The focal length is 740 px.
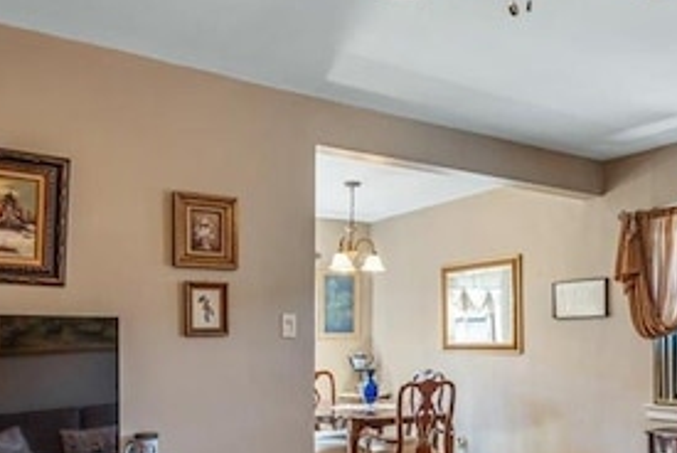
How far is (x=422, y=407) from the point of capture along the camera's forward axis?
4.75 m

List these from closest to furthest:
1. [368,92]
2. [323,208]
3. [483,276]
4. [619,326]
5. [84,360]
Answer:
[84,360] → [368,92] → [619,326] → [483,276] → [323,208]

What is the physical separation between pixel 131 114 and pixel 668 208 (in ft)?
9.59

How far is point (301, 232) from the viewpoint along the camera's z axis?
3.76 m

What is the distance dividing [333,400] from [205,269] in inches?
150

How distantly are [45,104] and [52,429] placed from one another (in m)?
1.28

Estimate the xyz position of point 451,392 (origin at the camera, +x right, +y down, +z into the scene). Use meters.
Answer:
(0.75, 1.12, 4.86)

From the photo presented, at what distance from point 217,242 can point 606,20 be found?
1935 millimetres

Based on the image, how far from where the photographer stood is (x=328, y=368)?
7284 mm

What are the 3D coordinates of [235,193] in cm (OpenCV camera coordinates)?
(-44, -13, 365)

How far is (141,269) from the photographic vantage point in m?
3.43

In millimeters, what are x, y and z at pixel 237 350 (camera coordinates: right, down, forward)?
(-447, 586, 3555)

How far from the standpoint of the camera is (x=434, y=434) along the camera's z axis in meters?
4.83

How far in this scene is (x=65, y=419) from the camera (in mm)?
3058

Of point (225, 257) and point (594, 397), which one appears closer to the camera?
point (225, 257)

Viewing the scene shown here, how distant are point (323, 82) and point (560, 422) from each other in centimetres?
289

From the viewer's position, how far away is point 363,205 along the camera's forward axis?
22.5 ft

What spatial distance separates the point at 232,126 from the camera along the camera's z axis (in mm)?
3694

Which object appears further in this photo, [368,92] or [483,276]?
[483,276]

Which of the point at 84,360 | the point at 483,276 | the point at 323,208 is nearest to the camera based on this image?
the point at 84,360

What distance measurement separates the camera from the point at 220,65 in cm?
360

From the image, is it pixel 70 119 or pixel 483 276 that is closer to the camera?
pixel 70 119

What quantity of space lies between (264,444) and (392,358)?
3.71 meters
